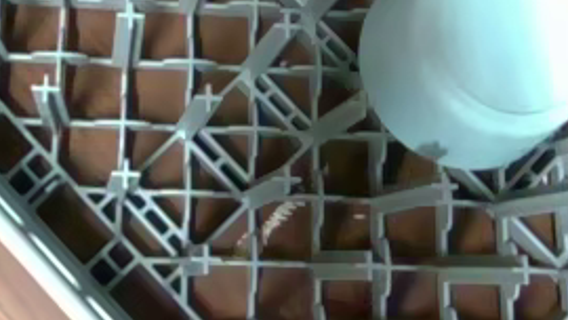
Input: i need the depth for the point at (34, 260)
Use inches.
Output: 10.8
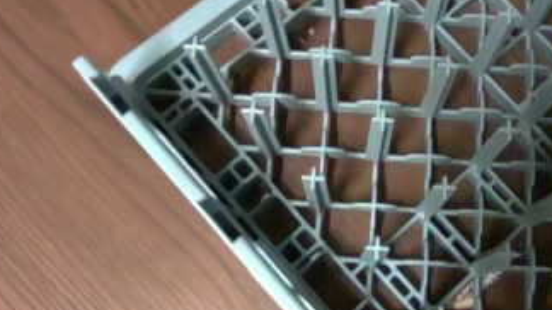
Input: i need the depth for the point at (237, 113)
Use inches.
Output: 16.3
